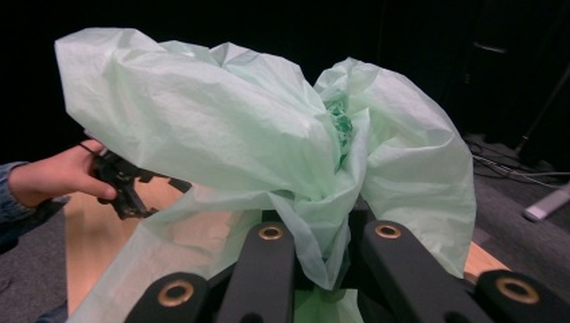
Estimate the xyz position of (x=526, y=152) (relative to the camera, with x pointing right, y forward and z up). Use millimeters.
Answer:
(1528, 1832, 54)

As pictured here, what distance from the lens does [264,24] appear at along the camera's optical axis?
1.251m

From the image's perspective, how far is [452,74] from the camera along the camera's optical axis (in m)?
1.421

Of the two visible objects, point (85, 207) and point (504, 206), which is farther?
point (504, 206)

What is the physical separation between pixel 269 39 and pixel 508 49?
1174mm

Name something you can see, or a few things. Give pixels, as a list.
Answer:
- green plastic bag [222, 127]

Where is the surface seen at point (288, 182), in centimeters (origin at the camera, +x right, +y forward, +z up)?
(0.1, 8.7, -0.6)

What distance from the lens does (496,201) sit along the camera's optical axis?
5.104 feet

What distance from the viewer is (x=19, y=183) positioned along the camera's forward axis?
38.5cm

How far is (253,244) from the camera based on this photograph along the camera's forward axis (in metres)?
0.066

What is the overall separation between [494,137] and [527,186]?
17.10 inches

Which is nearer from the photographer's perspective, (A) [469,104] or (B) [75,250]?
(B) [75,250]

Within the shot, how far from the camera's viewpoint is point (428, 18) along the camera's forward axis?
1.355m

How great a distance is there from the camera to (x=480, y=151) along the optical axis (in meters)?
1.907

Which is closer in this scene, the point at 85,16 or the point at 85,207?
the point at 85,207

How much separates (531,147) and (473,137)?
1.050 ft

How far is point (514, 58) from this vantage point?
166.8 centimetres

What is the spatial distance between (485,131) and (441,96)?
0.793m
